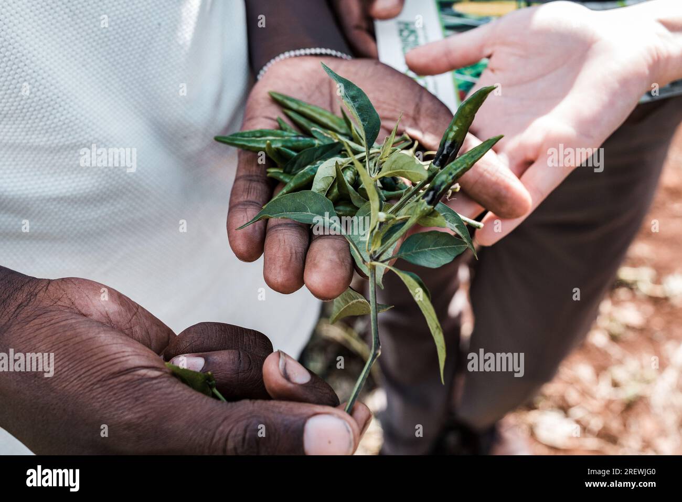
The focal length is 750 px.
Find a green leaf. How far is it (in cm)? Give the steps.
Position in the image: (425, 312)
Endpoints: (394, 267), (443, 382)
Size in the image = sqrt((443 - 394)**2 + (382 - 267)**2) = 125 px
Real size ~ 5.5 cm
Distance from the camera = focal length * real size / size in the image = 750 * 5.5 / 125 = 33.0 cm
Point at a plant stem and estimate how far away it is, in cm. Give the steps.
Position in the image: (374, 341)
Endpoints: (350, 411), (375, 267)
Size in the image = sqrt((375 - 350)**2 + (411 - 267)**2) = 146 px
Real size ~ 6.8 cm
Distance from the camera = focal length * real size / size in the image = 750 * 6.8 / 146 = 34.9 cm
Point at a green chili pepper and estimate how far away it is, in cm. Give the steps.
Position in the image: (273, 141)
Endpoints: (215, 138), (320, 143)
Size in the image = sqrt((320 - 215)**2 + (143 - 138)**2) = 105 px
Real size ~ 6.3 cm
Distance from the camera = focal length * real size / size in the image = 750 * 6.3 / 105 = 45.0 cm
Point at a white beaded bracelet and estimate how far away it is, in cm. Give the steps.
Position in the image: (302, 54)
Endpoints: (258, 72), (347, 54)
Size in the image = sqrt((347 - 258)**2 + (72 - 54)**2) = 91 px
Real size ~ 6.3 cm
Distance from the camera = focal length * real size / size in the image = 750 * 6.3 / 91 = 51.9 cm
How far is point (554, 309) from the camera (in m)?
0.648
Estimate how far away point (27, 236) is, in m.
0.451
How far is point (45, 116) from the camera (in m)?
0.427
